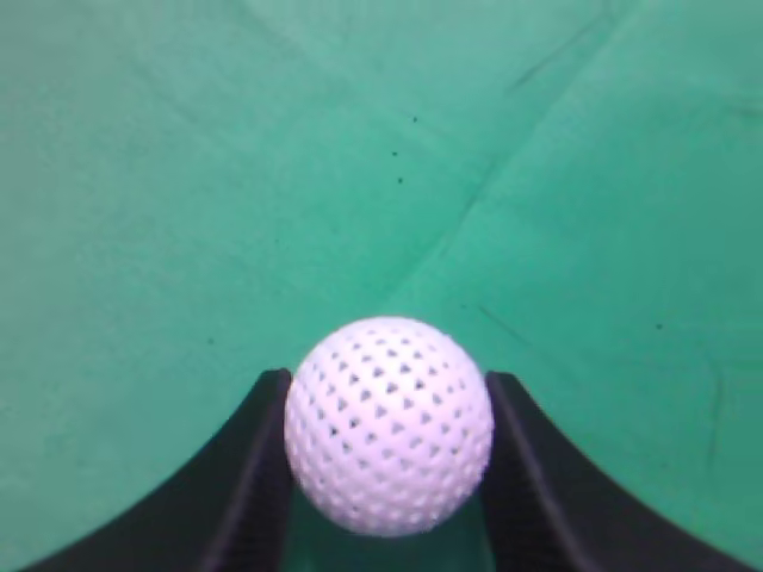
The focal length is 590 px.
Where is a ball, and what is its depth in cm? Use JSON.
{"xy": [388, 428], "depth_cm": 9.0}
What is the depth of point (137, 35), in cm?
15.1
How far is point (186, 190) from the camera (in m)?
0.149
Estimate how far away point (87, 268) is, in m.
0.148
